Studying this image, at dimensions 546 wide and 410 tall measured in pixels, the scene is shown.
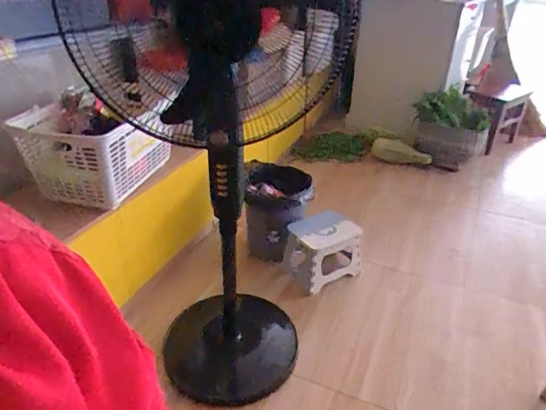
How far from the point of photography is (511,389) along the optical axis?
1.13m

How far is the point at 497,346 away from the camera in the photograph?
1.20 metres

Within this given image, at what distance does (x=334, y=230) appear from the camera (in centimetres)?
146.4

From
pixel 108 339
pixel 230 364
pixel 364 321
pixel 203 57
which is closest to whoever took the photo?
pixel 108 339

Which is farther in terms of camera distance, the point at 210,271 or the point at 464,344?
the point at 210,271

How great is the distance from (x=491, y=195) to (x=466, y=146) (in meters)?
0.32

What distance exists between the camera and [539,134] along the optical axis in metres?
2.49

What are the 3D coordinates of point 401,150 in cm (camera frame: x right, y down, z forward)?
(62.1, -26.4, 211.5)

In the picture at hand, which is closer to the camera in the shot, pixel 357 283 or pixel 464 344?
pixel 464 344

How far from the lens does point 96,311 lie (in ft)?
0.91

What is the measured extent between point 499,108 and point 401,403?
1526 mm

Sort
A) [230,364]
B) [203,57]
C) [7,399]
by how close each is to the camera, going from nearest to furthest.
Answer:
[7,399] < [203,57] < [230,364]

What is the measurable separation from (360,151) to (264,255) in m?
0.91

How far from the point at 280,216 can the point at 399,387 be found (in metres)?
0.63

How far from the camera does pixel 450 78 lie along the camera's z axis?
2.57 m

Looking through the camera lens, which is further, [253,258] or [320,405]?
[253,258]

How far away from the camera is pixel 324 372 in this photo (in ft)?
4.53

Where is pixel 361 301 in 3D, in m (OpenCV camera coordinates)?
(0.298, 0.322, 1.461)

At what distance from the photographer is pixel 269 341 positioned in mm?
1403

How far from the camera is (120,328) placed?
0.937ft

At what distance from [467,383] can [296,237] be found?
0.65m

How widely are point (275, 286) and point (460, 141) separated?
116.8 centimetres

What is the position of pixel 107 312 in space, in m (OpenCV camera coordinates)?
(-0.108, 0.070, 0.283)
